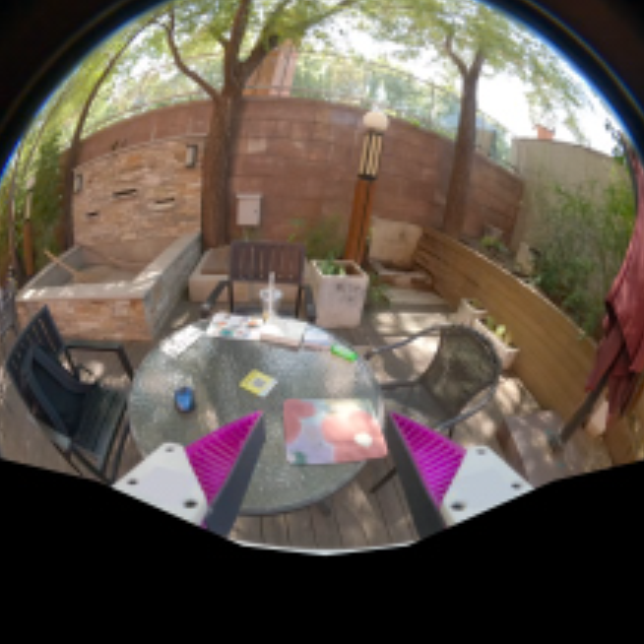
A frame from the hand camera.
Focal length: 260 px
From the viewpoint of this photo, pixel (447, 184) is 3.5 metres away.
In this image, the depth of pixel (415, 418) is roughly 1.1 metres.
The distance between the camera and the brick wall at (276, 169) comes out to 3.1 metres.
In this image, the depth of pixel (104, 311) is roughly 1.6 metres.
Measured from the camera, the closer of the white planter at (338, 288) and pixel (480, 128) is the white planter at (338, 288).
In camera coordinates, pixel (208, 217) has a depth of 2.9 metres.
